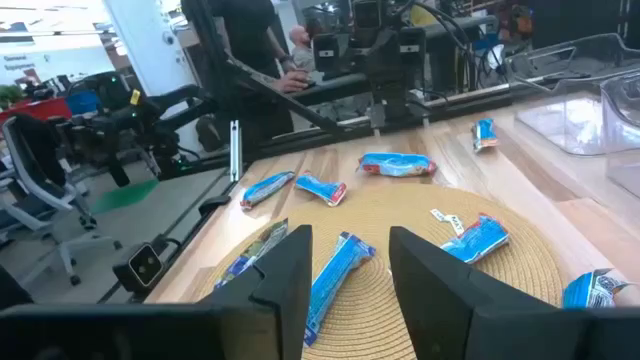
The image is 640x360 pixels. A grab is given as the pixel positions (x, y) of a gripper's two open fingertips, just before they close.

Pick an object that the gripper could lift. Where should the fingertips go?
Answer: [[316, 273], [368, 285]]

